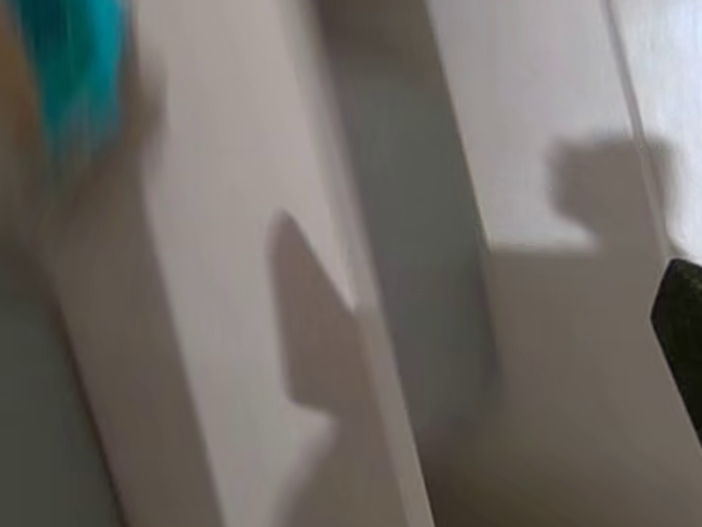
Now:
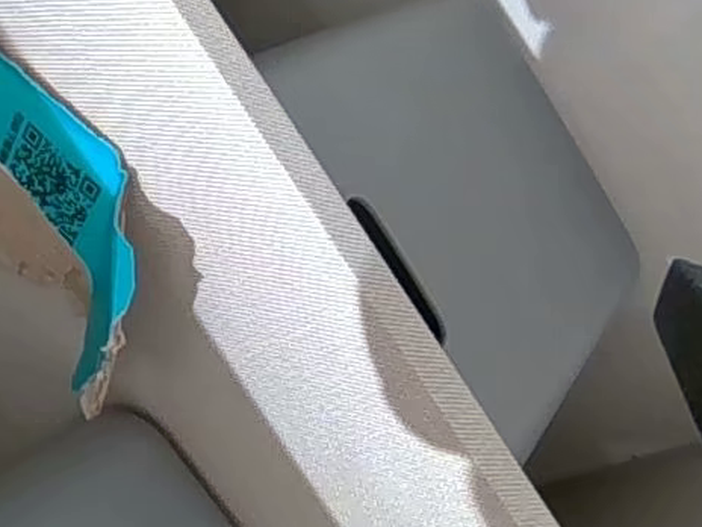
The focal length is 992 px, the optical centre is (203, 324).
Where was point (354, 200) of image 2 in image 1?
hidden
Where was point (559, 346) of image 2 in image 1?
[418, 407]
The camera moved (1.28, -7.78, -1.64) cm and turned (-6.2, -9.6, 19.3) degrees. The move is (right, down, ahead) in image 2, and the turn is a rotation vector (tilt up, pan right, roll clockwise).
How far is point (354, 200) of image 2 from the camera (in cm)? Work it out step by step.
Same point in image 1: hidden, so can't triangulate
Depth by eye ≈ 46.1 cm
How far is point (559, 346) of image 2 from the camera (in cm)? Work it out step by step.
Same point in image 1: (418, 407)
Lens distortion: small
Without the rotation = (418, 407) rotated by (6.2, 9.6, -19.3) degrees = (596, 194)
Parallax in y = 194 − 346 = -152 px
Pixels from centre = 194 − 324 = -130 px
Depth = (focal length × move down − pixels from centre × move ahead) ÷ parallax = (992 × (-7.78) − (-130) × (-1.64)) ÷ (-152) = (-7717.76 − 213.2) ÷ (-152) = -7930.96 ÷ (-152) = 52.2 cm
